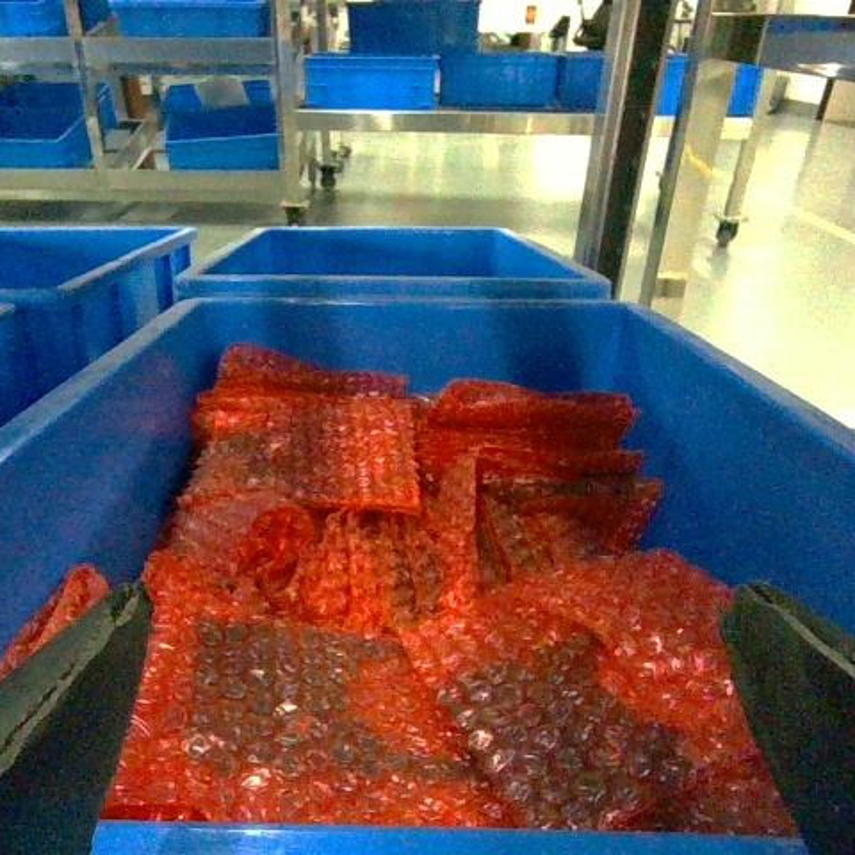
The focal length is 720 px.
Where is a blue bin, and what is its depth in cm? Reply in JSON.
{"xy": [275, 262], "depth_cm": 96.2}
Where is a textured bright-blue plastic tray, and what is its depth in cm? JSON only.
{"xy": [81, 444], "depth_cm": 33.0}
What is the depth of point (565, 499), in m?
0.45
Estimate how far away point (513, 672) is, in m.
0.26
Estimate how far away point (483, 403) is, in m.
0.46
